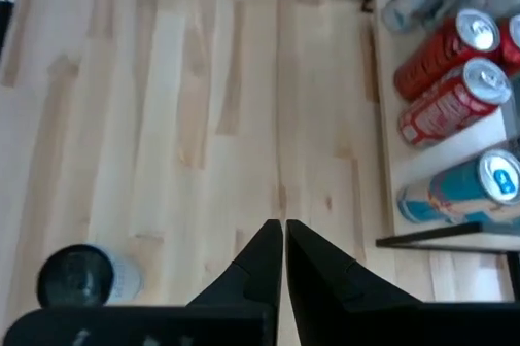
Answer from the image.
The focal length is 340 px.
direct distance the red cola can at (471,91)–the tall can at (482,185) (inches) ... 4
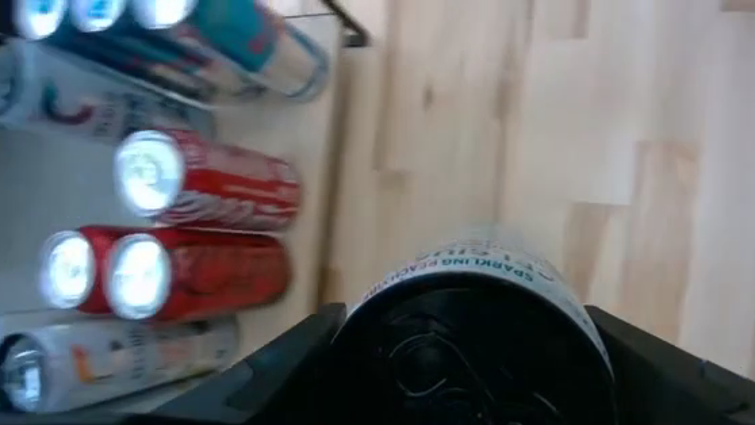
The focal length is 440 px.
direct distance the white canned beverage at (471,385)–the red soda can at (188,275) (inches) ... 10
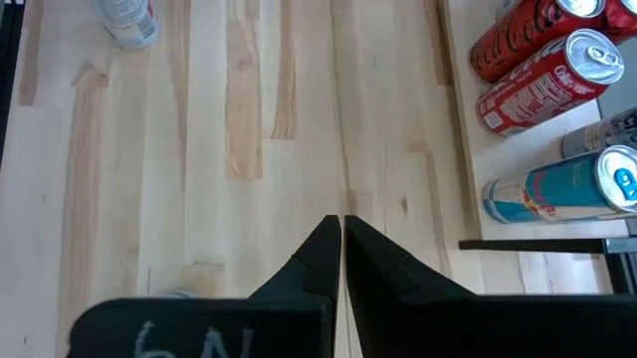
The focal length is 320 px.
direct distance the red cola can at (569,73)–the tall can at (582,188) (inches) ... 4
